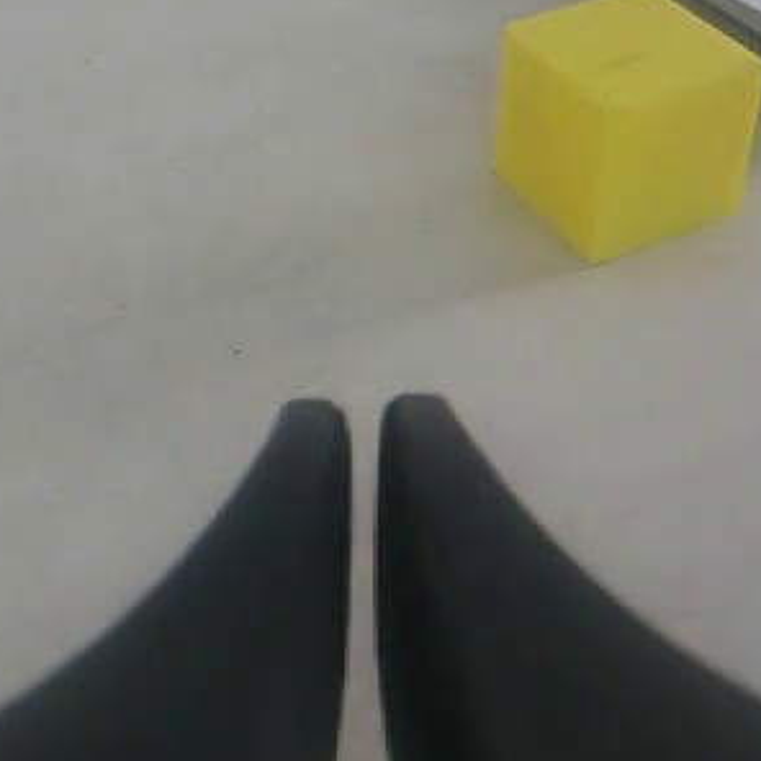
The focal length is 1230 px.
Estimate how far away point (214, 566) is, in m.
0.086
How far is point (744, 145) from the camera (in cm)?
40.3
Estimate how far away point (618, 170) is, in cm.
37.9
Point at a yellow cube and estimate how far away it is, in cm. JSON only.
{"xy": [626, 101], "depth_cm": 36.9}
